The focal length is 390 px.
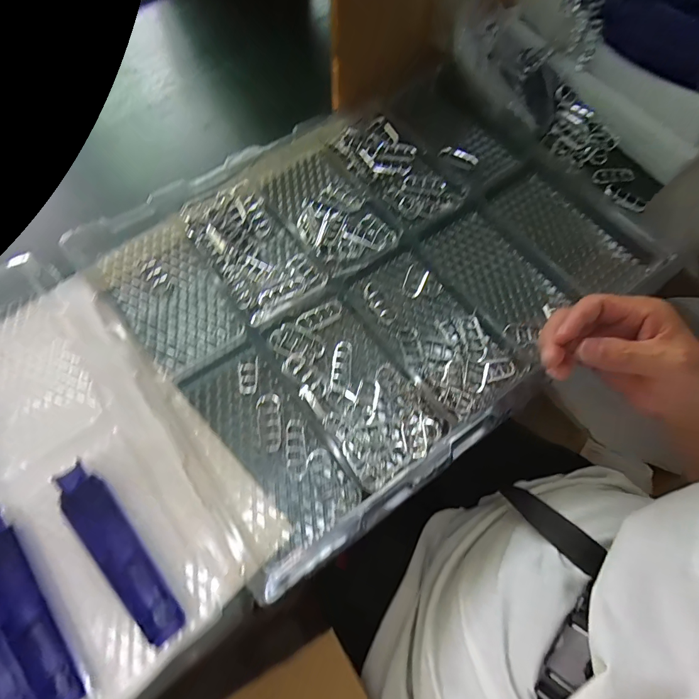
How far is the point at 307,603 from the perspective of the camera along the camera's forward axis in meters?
0.395

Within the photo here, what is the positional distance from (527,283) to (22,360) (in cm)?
54.8

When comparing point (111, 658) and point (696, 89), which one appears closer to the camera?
point (111, 658)

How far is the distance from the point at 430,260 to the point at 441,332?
9.2 cm

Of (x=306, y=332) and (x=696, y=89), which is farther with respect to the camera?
(x=696, y=89)

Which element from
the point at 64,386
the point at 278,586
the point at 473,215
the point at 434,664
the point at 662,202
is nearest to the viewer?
the point at 278,586

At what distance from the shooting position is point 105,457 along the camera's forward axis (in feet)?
1.182

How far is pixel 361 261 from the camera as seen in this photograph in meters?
0.445

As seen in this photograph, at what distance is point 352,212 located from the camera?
1.543ft

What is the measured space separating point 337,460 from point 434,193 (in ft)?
1.109

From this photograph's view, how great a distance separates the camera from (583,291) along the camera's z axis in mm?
440

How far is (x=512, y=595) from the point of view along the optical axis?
1.048 feet

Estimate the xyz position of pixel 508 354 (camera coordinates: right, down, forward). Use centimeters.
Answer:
(16.5, 0.6, 40.2)

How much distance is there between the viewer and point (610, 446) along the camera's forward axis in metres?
0.801

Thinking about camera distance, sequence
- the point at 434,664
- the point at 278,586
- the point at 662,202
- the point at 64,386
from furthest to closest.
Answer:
the point at 662,202, the point at 64,386, the point at 434,664, the point at 278,586

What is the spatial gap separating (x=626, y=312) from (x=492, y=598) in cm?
25.8

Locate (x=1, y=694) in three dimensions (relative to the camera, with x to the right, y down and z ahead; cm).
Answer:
(-26.1, 25.9, 29.0)

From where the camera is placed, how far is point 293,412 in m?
0.378

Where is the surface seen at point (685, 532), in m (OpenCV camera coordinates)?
(0.235, 0.128, 0.269)

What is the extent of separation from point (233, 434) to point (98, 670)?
0.671ft

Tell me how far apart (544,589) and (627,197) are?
0.463 meters

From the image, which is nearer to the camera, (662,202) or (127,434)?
(127,434)

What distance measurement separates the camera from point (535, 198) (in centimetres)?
47.8
